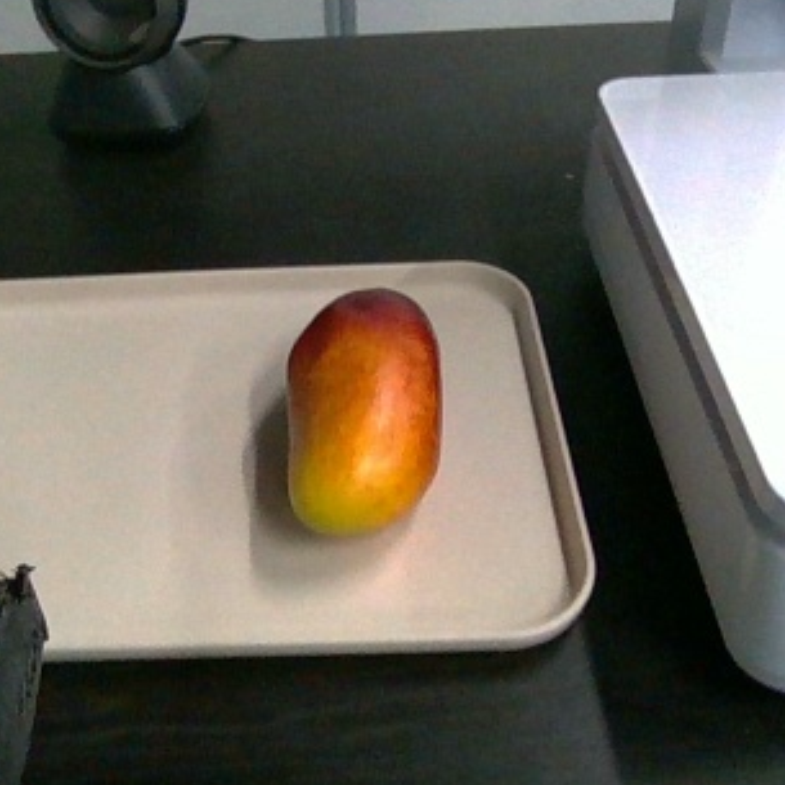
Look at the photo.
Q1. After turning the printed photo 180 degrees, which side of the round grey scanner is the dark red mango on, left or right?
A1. Left

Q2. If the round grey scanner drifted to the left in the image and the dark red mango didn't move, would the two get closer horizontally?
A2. No

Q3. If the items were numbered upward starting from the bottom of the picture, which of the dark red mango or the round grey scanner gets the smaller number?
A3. The dark red mango

